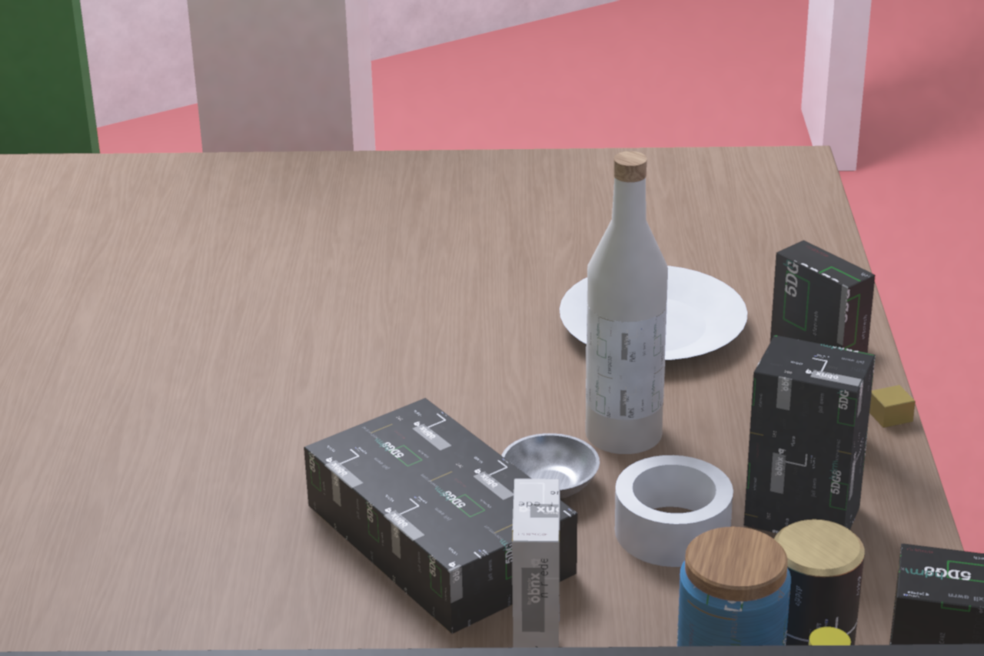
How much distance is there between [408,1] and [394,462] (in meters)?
2.851

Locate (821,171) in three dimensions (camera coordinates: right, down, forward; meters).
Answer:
(0.409, -0.194, 2.406)

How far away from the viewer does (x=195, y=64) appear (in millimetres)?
2657

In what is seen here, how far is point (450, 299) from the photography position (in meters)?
2.149

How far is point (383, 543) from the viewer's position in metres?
1.710

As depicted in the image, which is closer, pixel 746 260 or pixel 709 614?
pixel 709 614

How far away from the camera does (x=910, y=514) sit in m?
1.795

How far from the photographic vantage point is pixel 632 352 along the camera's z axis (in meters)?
1.826

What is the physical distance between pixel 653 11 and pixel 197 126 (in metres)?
1.205

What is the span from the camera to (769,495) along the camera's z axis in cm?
175.4

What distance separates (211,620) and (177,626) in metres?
0.029

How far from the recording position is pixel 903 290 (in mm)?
3542

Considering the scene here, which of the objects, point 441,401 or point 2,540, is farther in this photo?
point 441,401

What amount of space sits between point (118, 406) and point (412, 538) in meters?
0.451

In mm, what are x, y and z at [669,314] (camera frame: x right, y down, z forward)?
(194, -15, 2105)

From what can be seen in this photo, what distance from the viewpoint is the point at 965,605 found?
4.472 feet

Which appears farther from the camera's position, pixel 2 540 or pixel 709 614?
pixel 2 540
